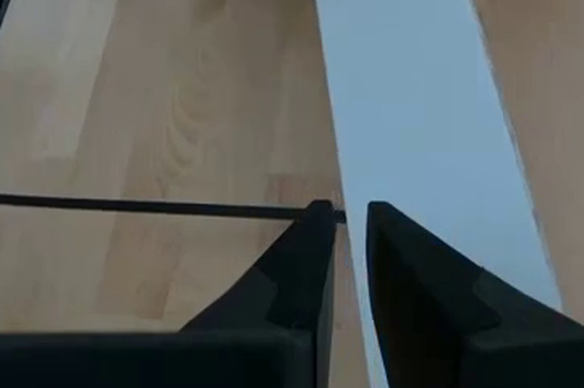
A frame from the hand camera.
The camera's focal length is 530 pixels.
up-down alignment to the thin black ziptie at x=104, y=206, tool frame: Down by 0.090 m
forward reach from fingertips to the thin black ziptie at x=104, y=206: 0.175 m
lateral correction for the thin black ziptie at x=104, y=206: Left
